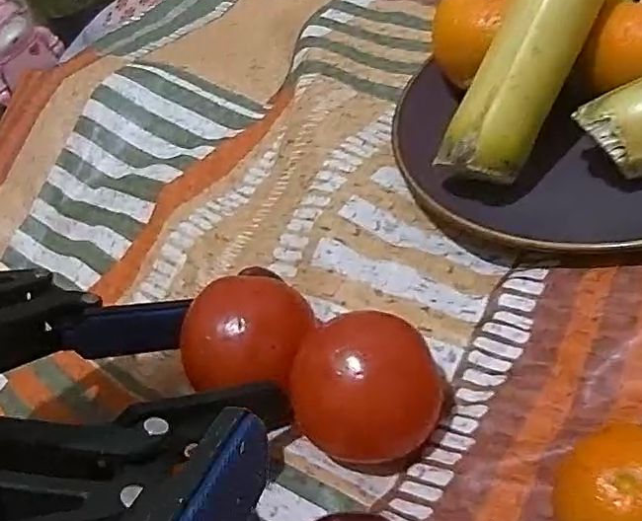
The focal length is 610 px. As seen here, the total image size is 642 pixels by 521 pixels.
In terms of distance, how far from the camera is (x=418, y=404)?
168mm

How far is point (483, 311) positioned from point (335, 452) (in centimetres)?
7.3

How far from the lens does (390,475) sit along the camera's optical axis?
0.179m

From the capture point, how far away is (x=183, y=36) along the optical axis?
43.4cm

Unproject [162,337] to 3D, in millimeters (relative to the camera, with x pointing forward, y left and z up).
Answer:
(214, 58, -27)

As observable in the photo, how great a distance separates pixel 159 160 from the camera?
356 millimetres

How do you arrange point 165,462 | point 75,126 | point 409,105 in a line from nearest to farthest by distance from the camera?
1. point 165,462
2. point 409,105
3. point 75,126

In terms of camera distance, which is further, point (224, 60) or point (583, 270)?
point (224, 60)

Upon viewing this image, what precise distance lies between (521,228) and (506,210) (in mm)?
18

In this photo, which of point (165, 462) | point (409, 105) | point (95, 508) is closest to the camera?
point (95, 508)

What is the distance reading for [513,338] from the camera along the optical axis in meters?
0.193

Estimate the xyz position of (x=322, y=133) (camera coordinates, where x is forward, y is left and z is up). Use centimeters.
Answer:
(28.7, 0.0, 6.0)

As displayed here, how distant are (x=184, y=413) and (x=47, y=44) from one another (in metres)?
0.947

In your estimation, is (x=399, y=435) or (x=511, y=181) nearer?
(x=399, y=435)

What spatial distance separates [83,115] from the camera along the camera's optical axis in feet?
1.247

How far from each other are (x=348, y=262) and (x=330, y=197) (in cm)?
3.6

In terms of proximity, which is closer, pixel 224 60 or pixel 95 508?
pixel 95 508

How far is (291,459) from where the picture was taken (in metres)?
0.196

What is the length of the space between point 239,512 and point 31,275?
153 millimetres

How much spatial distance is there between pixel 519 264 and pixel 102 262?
0.695 feet

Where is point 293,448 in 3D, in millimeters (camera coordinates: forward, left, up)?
(199, 11, -62)

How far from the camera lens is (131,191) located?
1.110 ft

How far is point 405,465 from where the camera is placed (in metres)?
0.179
